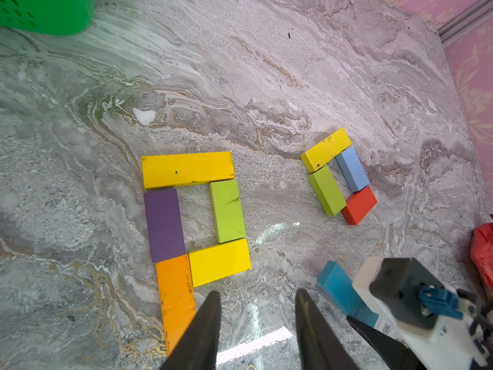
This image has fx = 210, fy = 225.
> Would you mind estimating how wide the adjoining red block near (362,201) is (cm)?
3.6 cm.
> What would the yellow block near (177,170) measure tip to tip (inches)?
3.5 in.
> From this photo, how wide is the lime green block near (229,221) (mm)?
30 mm.
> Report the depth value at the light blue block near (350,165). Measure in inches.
12.3 in.
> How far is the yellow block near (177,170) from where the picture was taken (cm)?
20.9 cm.
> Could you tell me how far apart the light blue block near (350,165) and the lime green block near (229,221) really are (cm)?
20.2 cm.
